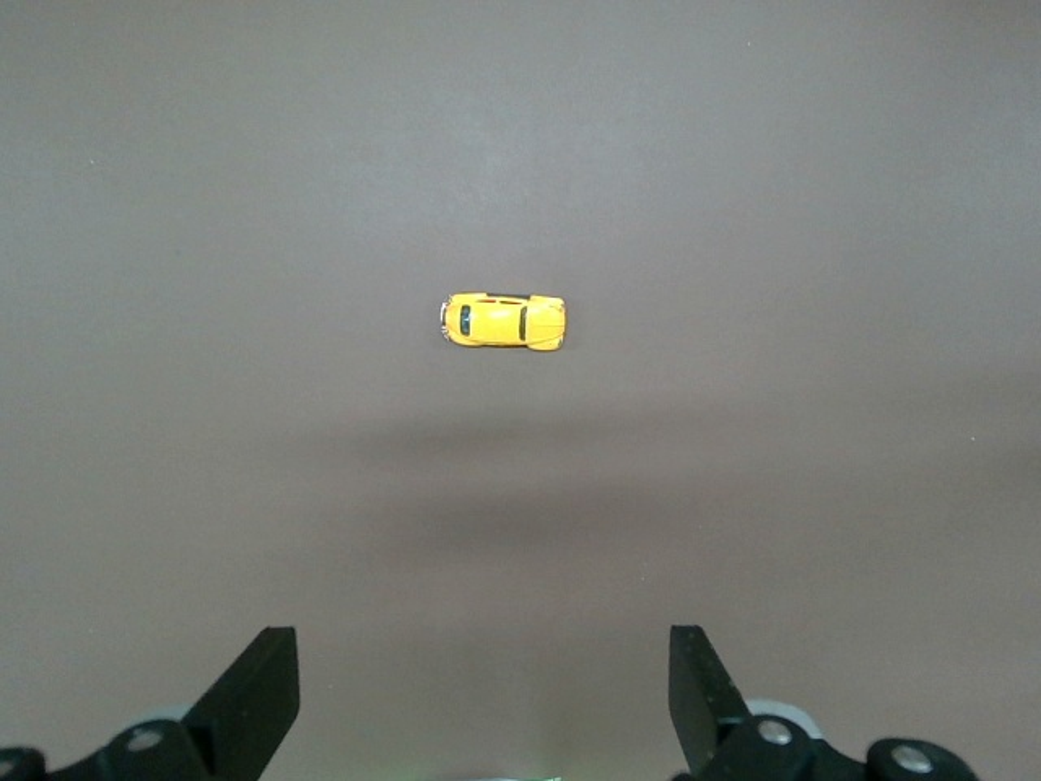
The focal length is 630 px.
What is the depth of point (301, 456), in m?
0.59
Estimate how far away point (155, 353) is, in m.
0.57
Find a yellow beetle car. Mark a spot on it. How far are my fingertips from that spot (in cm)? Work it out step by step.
Where the fingertips would meet: at (485, 636), depth ≈ 16.4 cm
Yellow beetle car: at (475, 318), depth ≈ 54.0 cm
Forward = object depth − fingertip depth = 54.0 − 16.4 = 37.6 cm
Right of the fingertips ≈ -3.2 cm
Down from the fingertips ≈ -13.0 cm
Total distance = √(forward² + right² + down²) = √(37.6² + (-3.2)² + (-13.0)²) = 39.9 cm
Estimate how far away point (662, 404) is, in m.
0.59
